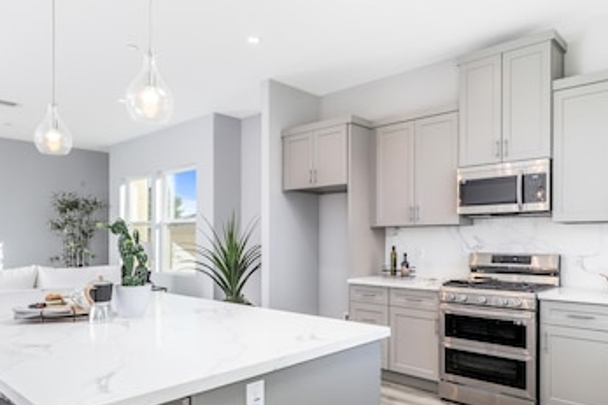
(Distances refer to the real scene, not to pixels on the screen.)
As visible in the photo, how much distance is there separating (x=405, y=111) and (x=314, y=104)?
4.06ft

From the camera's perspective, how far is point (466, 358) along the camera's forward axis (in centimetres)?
330

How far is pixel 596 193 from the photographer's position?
3.03m

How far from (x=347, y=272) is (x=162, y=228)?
364 cm

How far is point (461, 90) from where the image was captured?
3.78 meters

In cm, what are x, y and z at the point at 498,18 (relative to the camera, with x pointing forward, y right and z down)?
(344, 147, -136)

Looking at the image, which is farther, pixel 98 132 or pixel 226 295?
pixel 98 132

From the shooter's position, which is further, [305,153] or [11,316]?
[305,153]

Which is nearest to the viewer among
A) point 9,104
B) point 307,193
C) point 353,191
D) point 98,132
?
point 353,191

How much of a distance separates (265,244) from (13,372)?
343 cm

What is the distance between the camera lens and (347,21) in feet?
11.9

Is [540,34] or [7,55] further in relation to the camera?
[7,55]

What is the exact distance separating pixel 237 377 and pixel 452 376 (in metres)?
2.60

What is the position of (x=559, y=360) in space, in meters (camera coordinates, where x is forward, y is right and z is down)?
(2.86, 1.72, 1.06)

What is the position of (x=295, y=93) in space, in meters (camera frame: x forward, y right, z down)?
(5.18, -0.06, -1.16)

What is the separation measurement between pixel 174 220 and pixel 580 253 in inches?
213

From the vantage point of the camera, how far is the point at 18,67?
4.84 metres

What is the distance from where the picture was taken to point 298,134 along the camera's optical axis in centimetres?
478

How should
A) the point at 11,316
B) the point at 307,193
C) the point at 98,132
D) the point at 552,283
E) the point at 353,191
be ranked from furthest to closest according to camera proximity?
the point at 98,132 → the point at 307,193 → the point at 353,191 → the point at 552,283 → the point at 11,316

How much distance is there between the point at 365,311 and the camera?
402 centimetres

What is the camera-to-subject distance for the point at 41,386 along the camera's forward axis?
3.93ft

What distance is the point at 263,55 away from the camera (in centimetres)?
433

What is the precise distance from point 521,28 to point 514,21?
154mm
